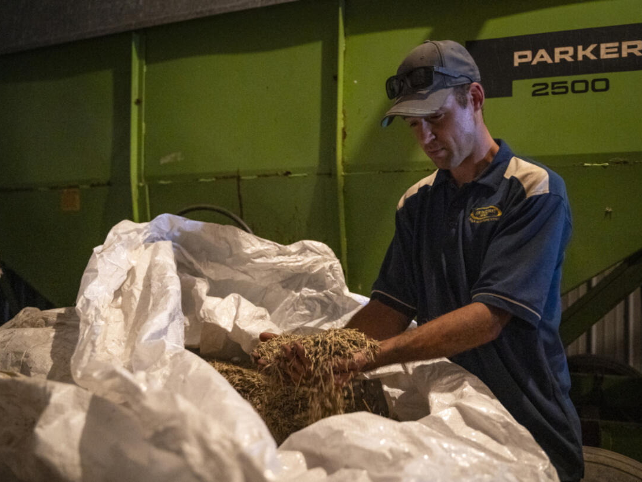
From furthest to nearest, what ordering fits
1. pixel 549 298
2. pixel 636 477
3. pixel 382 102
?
pixel 382 102
pixel 636 477
pixel 549 298

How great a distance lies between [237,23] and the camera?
2320mm

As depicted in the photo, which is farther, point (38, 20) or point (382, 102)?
point (38, 20)

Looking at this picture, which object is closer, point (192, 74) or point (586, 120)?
point (586, 120)

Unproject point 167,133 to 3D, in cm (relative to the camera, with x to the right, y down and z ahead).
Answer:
(-71, -49, 244)

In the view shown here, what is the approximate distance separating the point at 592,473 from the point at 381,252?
3.54 feet

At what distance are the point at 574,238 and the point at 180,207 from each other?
5.52ft

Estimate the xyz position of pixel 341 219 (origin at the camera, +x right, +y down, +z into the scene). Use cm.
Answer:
(9, -9, 223)

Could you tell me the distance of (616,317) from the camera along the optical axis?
409cm

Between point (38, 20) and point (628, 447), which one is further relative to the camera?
point (38, 20)

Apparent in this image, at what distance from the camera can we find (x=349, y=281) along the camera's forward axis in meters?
2.30

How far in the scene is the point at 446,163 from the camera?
1.43m

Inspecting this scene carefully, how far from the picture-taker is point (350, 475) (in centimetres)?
89

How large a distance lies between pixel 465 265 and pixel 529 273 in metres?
0.21

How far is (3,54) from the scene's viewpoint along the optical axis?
8.69 ft

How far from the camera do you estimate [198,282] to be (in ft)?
5.92

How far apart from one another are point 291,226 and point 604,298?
1312 millimetres

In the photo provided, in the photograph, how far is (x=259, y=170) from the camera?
2.32 meters

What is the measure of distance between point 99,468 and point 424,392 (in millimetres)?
742

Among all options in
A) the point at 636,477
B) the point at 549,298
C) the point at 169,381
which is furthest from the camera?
the point at 636,477

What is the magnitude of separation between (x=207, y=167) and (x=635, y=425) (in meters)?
2.03

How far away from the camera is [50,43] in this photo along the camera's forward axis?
8.29ft

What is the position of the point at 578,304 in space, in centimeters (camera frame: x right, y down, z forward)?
(105, 26, 216)
